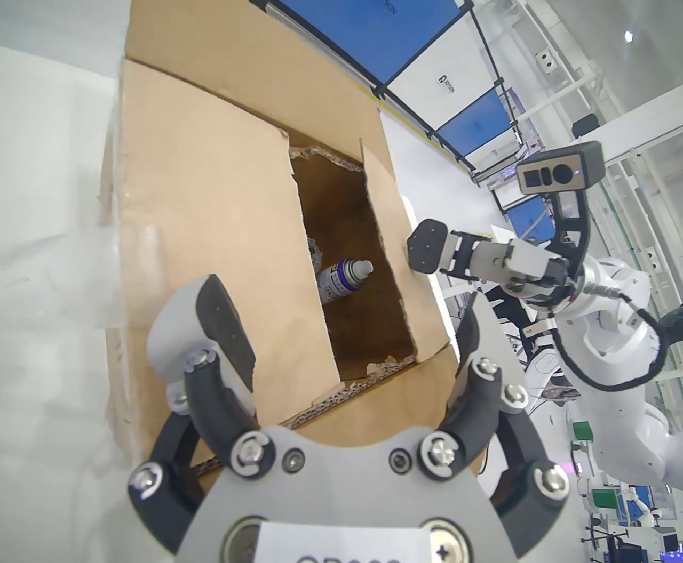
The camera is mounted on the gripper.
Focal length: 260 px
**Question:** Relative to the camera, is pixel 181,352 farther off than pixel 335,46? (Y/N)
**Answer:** N.

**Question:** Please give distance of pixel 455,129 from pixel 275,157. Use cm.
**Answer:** ~430 centimeters.

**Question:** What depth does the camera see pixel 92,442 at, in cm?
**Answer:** ~18 centimeters.

